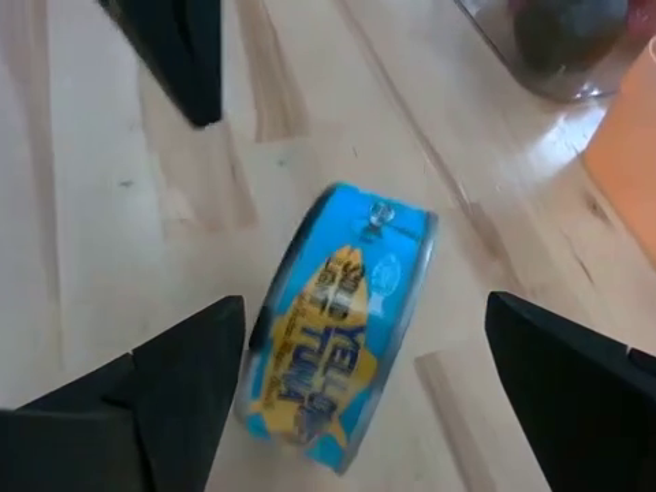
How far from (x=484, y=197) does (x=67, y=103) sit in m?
0.224

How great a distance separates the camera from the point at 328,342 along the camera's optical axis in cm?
10.3

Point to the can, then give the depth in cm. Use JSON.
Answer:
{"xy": [336, 328], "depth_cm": 10.3}

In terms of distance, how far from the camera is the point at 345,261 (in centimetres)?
10.8

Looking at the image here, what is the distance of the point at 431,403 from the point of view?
0.175 m

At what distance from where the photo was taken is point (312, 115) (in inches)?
9.69

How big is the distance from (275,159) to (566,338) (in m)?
0.176

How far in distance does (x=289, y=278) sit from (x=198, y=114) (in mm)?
58

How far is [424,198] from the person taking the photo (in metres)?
0.224

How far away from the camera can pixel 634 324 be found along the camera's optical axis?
0.656ft

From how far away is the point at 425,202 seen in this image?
0.733 ft

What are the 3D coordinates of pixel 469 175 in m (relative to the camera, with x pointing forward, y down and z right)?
(0.235, -0.037, 0.075)

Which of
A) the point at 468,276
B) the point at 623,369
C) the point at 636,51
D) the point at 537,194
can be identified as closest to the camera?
the point at 623,369

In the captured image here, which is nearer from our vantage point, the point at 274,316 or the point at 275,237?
the point at 274,316

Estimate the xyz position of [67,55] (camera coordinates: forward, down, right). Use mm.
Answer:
(252, -109, -148)

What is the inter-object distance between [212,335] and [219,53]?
8.3 cm

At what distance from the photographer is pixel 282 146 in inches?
9.17

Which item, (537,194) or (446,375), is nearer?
(446,375)
